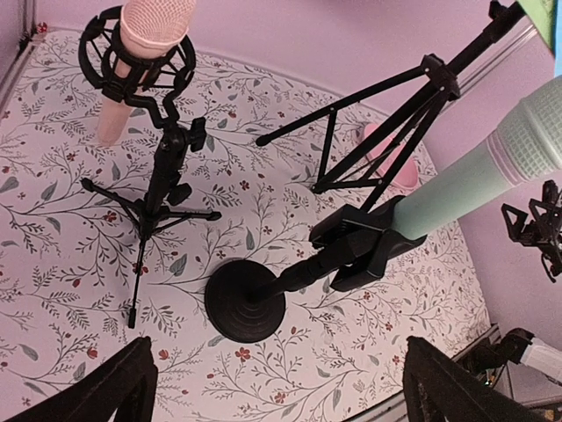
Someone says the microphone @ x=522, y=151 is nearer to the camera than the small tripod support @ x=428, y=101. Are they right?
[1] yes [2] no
[1]
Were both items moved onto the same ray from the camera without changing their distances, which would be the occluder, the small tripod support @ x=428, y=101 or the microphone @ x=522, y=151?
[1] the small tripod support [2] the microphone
[2]
